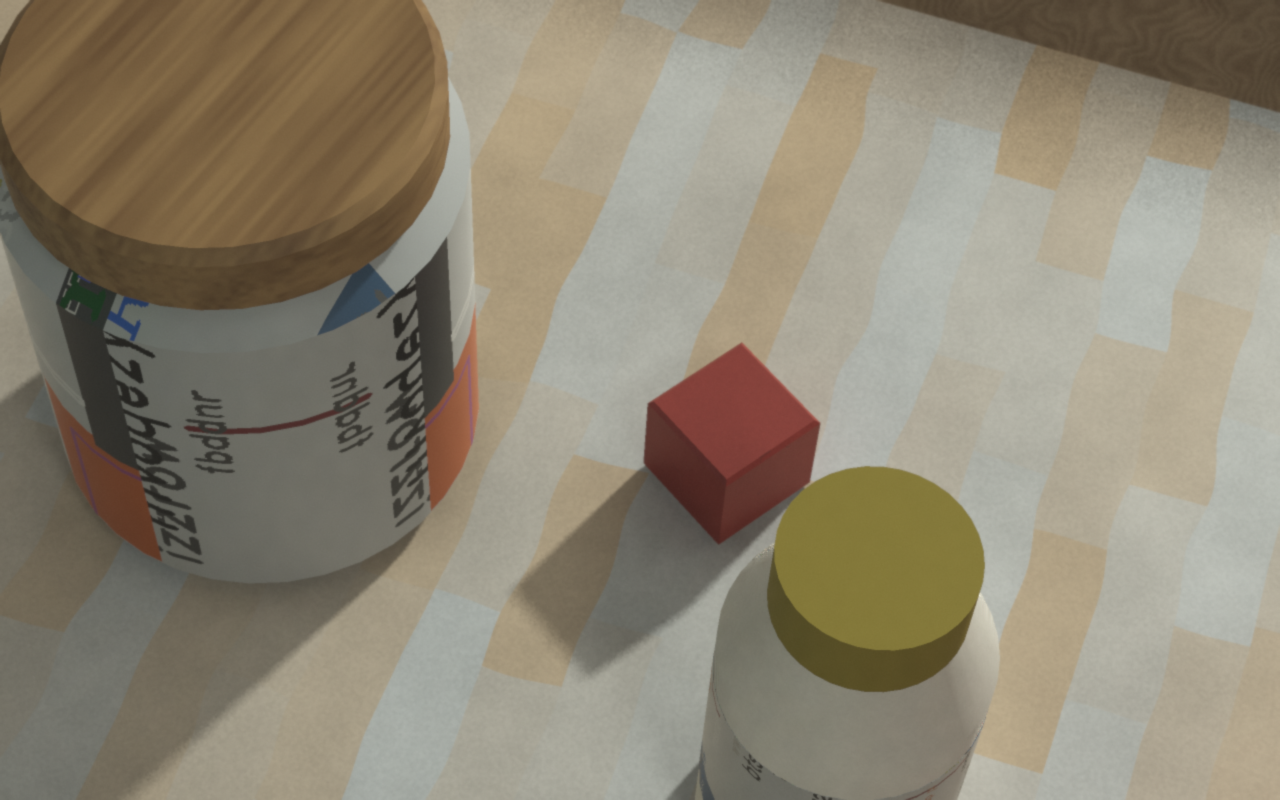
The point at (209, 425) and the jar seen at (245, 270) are thirty-eight millimetres apart.
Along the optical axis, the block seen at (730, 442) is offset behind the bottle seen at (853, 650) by ninety-five millimetres.
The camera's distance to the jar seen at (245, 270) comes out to three hundred sixty-five millimetres.
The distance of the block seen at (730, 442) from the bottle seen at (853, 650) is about one hundred millimetres.
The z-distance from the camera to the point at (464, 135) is four hundred one millimetres.
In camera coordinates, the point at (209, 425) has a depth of three hundred ninety-four millimetres.
